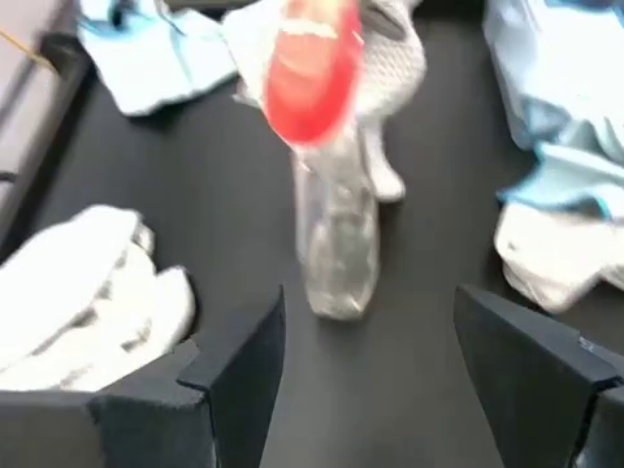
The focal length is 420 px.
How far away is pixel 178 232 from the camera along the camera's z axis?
44.4 centimetres

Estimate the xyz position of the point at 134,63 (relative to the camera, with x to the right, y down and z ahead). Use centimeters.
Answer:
(-20.6, -19.9, 50.0)

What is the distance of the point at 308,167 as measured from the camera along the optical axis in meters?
0.219

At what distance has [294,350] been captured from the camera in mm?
371

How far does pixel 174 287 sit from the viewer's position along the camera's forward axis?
392 millimetres

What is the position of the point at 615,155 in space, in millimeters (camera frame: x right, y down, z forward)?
(273, -71, 363)

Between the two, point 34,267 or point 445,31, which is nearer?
point 34,267

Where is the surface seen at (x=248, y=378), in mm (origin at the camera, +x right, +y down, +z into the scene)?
(-11, 25, 74)

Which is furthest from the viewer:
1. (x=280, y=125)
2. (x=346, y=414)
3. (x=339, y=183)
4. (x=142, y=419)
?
(x=346, y=414)

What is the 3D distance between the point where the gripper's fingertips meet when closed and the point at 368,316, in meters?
0.278

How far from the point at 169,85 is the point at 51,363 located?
1.092ft

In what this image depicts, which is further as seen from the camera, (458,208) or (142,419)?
(458,208)

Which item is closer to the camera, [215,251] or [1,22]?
[215,251]

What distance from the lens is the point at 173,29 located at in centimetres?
51.1

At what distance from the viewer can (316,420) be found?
34.1 centimetres

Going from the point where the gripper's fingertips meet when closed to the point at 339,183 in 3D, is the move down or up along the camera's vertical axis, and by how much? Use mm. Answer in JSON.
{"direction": "up", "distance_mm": 47}

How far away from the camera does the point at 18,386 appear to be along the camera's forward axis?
0.317m

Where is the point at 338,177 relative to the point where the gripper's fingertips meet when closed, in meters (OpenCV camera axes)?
(-0.002, -0.050, 0.114)

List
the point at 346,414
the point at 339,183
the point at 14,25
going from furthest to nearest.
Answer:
the point at 14,25
the point at 346,414
the point at 339,183

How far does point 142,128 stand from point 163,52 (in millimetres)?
92

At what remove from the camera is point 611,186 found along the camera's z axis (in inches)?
13.66

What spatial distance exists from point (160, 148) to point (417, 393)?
385 mm

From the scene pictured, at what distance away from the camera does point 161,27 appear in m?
0.502

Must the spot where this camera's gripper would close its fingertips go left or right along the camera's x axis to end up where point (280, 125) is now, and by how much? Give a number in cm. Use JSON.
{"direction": "left", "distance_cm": 2.8}

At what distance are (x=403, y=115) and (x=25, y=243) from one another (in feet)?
1.437

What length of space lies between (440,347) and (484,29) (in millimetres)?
417

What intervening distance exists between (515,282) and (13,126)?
2.075 meters
